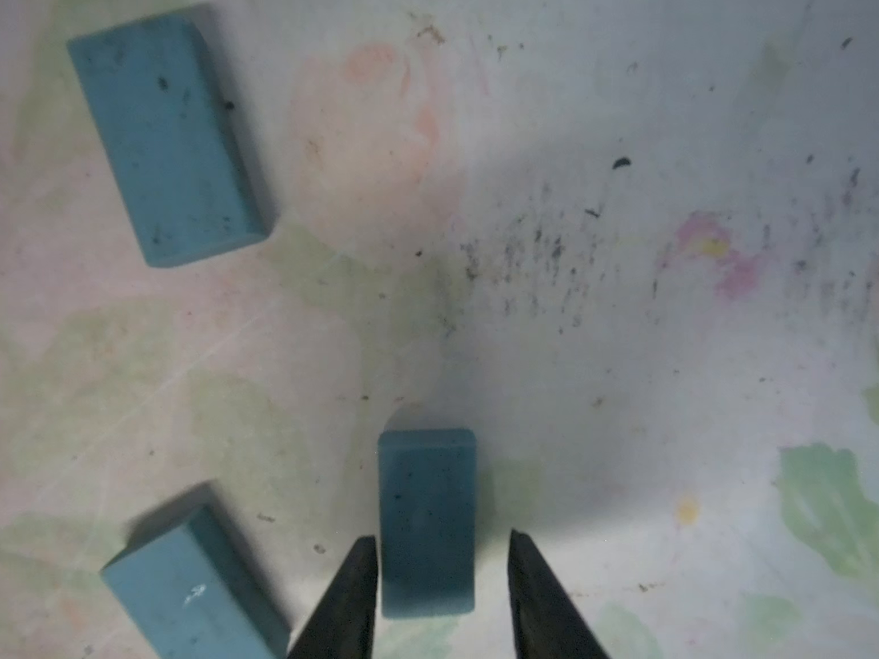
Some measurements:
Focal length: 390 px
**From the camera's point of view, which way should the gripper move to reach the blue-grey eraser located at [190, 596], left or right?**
Left

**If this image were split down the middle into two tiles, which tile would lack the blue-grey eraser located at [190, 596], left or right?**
Right

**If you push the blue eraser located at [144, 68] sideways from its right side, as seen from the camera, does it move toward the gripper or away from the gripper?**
Away from the gripper

